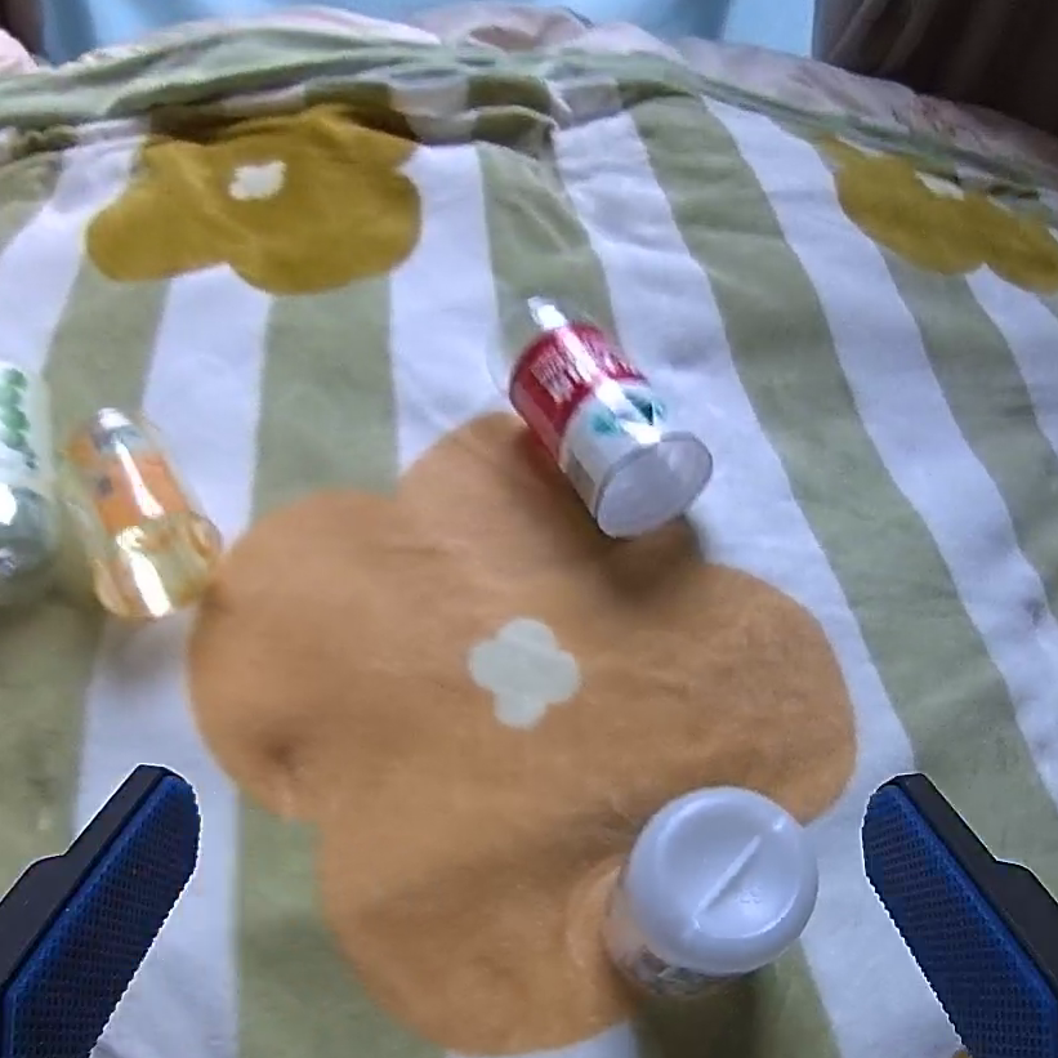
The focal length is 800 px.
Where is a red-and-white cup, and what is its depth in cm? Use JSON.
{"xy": [611, 432], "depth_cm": 36.6}
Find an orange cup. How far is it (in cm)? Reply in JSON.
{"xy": [142, 517], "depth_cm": 32.6}
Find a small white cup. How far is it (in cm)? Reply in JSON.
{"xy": [713, 897], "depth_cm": 22.9}
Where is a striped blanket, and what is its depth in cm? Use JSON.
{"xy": [985, 538], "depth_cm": 43.4}
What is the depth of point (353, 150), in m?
0.55
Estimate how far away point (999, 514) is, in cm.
44.2
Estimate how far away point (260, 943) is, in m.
0.27
